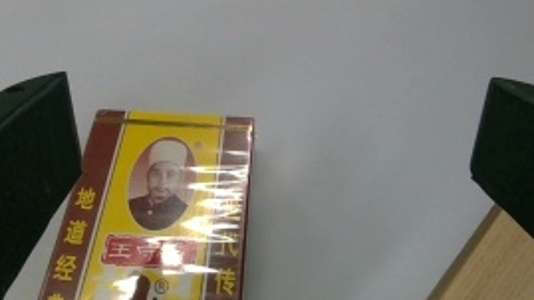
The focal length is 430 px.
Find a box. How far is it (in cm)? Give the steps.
Position in the image: (141, 285)
Endpoints: (62, 224), (242, 236)
Apparent span = √((242 - 62)² + (236 - 224)²) = 180 px
True span ≈ 5.6 cm
Depth = focal length × true span / apparent span = 430 × 5.6 / 180 = 13.4 cm
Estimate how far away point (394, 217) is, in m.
0.160
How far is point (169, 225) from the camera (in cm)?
13.4
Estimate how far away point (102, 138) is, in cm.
15.1
